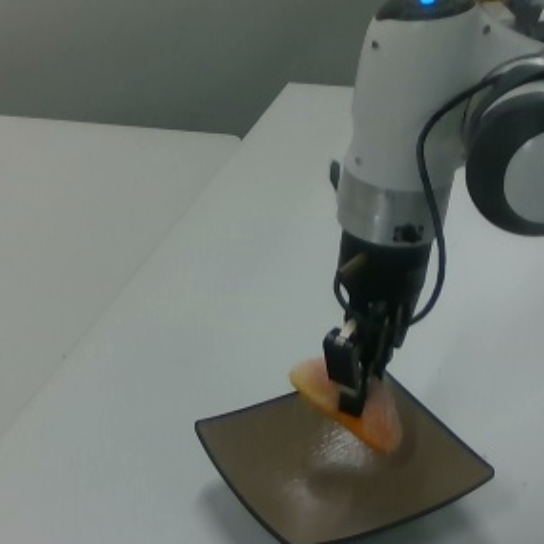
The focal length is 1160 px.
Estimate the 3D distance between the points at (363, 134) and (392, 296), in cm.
13.8
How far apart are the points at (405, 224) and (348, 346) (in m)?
0.112
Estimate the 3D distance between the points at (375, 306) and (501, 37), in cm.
23.5
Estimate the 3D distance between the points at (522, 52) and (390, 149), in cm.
11.7
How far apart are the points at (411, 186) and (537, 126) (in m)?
0.131
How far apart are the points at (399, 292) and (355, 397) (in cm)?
11.9
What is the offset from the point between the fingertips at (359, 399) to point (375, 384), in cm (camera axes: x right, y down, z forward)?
1.4, -1.4, 0.2
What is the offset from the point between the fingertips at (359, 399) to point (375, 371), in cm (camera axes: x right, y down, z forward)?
1.3, -2.6, -0.5
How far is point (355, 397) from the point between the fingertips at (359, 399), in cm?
3.1
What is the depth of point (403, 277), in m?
0.943
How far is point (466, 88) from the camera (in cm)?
85.9
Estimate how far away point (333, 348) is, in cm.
96.6
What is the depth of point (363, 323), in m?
0.965
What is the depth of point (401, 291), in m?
0.951
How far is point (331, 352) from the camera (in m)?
0.972
